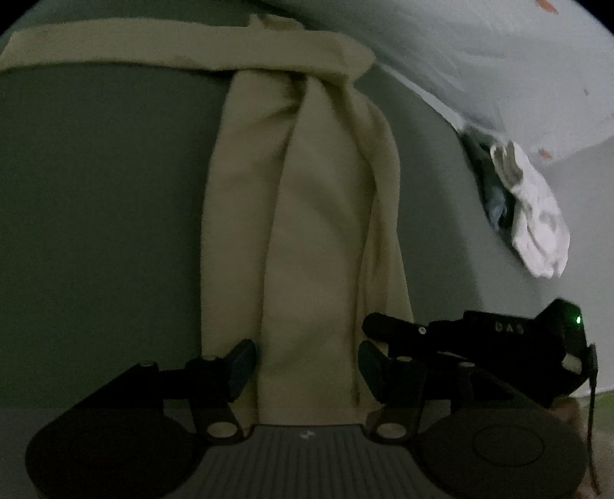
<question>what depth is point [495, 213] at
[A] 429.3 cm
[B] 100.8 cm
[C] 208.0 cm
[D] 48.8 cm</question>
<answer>D</answer>
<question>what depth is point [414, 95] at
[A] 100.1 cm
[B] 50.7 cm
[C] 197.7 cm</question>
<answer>B</answer>
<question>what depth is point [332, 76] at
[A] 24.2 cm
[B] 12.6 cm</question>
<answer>A</answer>
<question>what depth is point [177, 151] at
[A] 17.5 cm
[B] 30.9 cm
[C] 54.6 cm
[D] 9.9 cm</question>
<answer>A</answer>
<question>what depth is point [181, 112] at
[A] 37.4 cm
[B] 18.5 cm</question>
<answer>B</answer>
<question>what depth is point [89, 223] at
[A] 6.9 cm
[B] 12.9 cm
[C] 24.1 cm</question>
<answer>B</answer>
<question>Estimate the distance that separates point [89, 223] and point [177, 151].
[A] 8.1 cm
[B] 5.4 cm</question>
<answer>A</answer>
